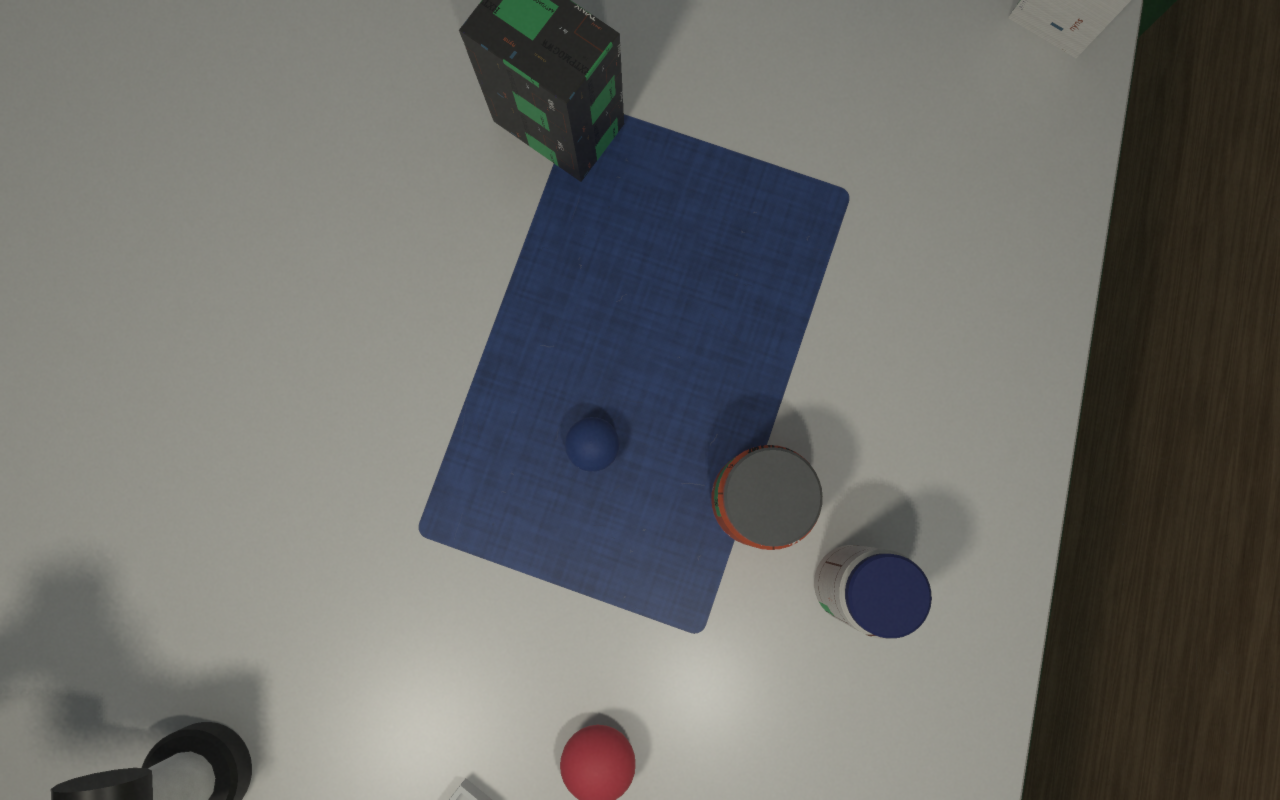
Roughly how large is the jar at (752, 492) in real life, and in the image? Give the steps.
Physical size ~ 7.7 cm
Endpoints: (714, 483), (820, 510)
Size in pixels = sqrt((820 - 714)**2 + (510 - 483)**2) = 109 px
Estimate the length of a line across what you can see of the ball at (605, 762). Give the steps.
Physical size ~ 5.5 cm
Endpoints: (560, 762), (635, 762)
Size in pixels = 635 - 560 = 75 px
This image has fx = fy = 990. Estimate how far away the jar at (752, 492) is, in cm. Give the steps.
Depth = focal length * physical size / size in pixels = 990 * 7.7 / 109 = 69.9 cm
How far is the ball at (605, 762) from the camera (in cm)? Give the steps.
Depth = focal length * physical size / size in pixels = 990 * 5.5 / 75 = 72.6 cm
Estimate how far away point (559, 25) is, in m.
0.674
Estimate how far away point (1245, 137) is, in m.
1.154
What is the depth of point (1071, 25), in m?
0.803
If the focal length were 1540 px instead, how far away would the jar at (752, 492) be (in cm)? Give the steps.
Depth = focal length * physical size / size in pixels = 1540 * 7.7 / 109 = 108.8 cm
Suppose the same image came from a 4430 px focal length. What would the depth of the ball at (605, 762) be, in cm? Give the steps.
Depth = focal length * physical size / size in pixels = 4430 * 5.5 / 75 = 324.9 cm
